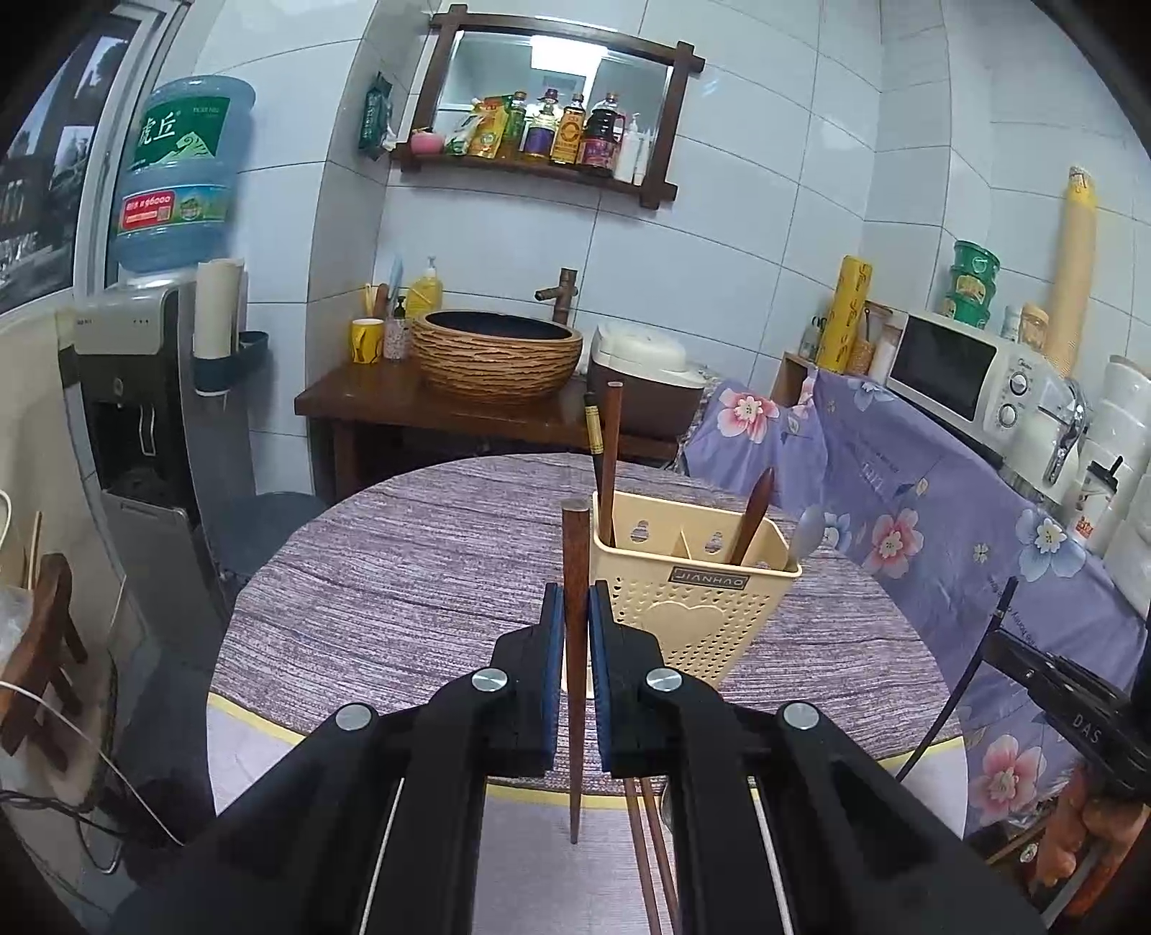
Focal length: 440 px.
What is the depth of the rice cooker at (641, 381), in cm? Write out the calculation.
Physical size ≈ 22.6 cm
Endpoints: (588, 364), (699, 401)
Apparent size = √((699 - 588)² + (401 - 364)²) = 117 px
Depth = focal length × physical size / apparent size = 440 × 22.6 / 117 = 85.0 cm
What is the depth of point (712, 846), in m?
0.040
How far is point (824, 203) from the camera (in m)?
1.048
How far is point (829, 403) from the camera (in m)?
1.056
